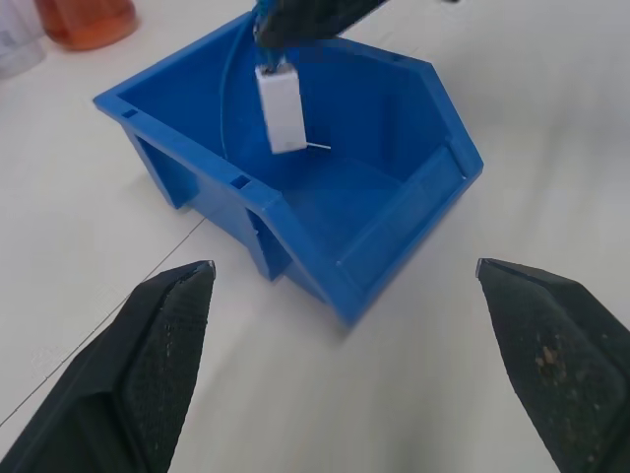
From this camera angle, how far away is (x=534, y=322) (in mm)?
77

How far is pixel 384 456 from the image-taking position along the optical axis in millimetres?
163

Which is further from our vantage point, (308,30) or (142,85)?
(142,85)

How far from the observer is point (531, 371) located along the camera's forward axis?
0.08 metres

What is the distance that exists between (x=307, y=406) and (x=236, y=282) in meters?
0.08

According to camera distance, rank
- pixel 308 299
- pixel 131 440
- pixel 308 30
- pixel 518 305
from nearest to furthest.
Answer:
pixel 131 440
pixel 518 305
pixel 308 30
pixel 308 299

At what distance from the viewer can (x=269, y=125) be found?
0.19 meters

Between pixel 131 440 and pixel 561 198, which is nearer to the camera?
pixel 131 440

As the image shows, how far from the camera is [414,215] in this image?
0.19 m

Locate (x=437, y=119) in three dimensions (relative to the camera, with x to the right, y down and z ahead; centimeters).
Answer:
(6.3, -6.1, 19.9)

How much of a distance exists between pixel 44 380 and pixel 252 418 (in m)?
0.12

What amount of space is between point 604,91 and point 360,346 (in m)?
0.27

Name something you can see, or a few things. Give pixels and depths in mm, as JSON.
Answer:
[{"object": "coupler", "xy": [281, 107], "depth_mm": 186}, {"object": "bin", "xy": [389, 232], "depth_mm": 182}]

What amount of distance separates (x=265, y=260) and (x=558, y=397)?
0.15 m

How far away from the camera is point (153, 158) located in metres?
0.22

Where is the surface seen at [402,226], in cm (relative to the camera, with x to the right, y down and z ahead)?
(4.2, -0.6, 18.6)

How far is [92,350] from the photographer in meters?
0.06

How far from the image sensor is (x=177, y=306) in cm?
7.8
